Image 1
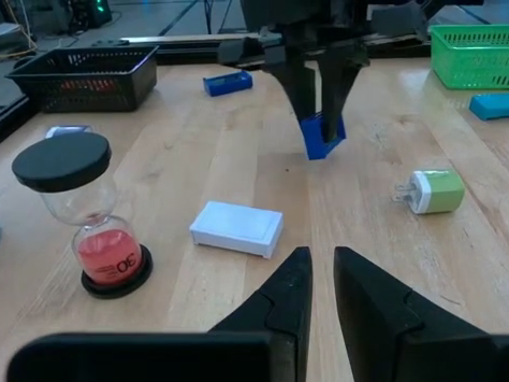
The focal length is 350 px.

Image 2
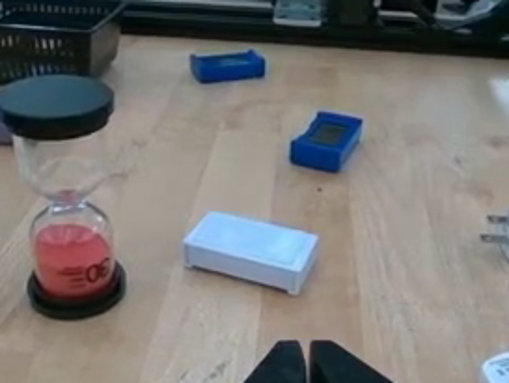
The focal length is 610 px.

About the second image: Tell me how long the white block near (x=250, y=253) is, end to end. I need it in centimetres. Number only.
6.5

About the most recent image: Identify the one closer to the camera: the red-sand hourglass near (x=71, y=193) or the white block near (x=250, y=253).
red-sand hourglass

